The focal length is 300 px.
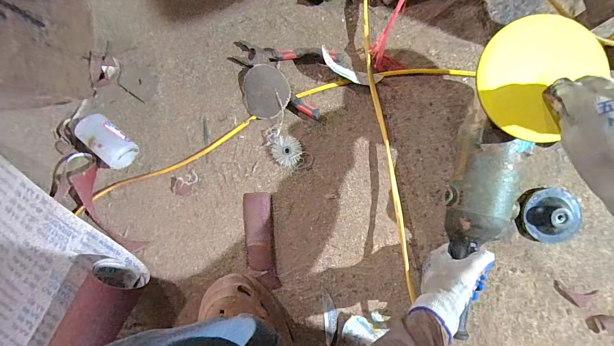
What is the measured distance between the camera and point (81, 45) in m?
0.512

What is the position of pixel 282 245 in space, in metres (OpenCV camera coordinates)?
(-0.041, 0.122, 0.511)

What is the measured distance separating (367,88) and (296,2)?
0.189 metres

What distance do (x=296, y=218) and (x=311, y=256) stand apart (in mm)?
67

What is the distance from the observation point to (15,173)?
0.530 metres

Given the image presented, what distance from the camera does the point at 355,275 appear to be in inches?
19.93

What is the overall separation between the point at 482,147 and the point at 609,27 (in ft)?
1.047

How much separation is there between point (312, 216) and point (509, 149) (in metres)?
0.302

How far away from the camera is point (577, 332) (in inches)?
19.46

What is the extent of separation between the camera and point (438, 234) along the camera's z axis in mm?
500

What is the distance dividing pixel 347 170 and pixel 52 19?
513 millimetres

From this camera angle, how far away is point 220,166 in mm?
520

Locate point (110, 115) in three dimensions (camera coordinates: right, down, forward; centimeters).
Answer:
(-34.7, -10.1, 53.7)

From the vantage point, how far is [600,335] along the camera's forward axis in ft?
1.607

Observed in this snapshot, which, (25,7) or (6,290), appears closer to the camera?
(25,7)

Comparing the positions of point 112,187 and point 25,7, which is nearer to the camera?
point 25,7

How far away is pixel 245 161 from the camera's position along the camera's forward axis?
0.518 m

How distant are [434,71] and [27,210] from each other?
0.722 metres

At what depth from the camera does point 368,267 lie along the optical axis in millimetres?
505

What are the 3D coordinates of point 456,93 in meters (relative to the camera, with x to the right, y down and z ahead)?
(0.246, -0.130, 0.500)
